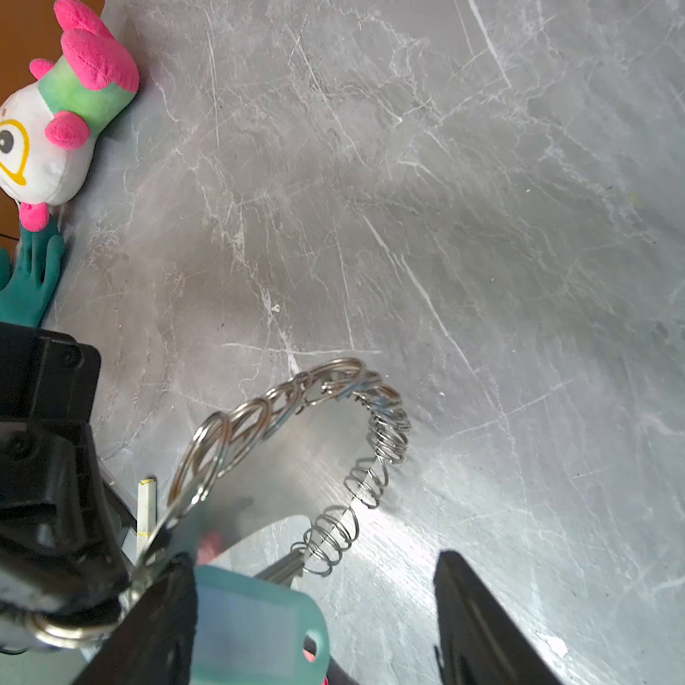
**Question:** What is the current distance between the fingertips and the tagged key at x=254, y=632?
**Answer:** 2.2 cm

